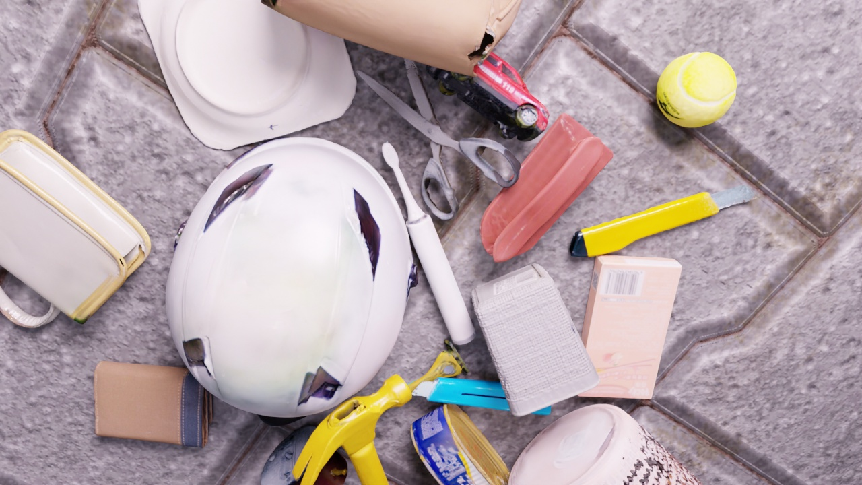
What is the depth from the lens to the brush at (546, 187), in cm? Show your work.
Opposite edges: (589, 132), (490, 255)
Actual size across the line of sight: about 14.6 cm
Apparent size = sqrt((589 - 490)^2 + (255 - 132)^2) = 158 px
Focal length: about 620 px
Depth = focal length * actual size / apparent size = 620 * 14.6 / 158 = 57.3 cm
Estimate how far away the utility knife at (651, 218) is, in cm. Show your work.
Opposite edges: (569, 249), (754, 192)
Actual size across the line of sight: about 19.3 cm
Apparent size = sqrt((754 - 569)^2 + (249 - 192)^2) = 194 px
Depth = focal length * actual size / apparent size = 620 * 19.3 / 194 = 61.7 cm
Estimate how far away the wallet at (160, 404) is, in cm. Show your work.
Opposite edges: (94, 399), (212, 409)
Actual size across the line of sight: about 12.5 cm
Apparent size = sqrt((212 - 94)^2 + (409 - 399)^2) = 118 px
Depth = focal length * actual size / apparent size = 620 * 12.5 / 118 = 65.7 cm
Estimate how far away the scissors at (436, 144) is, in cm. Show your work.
Opposite edges: (362, 72), (442, 219)
Actual size across the line of sight: about 15.3 cm
Apparent size = sqrt((442 - 362)^2 + (219 - 72)^2) = 167 px
Depth = focal length * actual size / apparent size = 620 * 15.3 / 167 = 56.8 cm
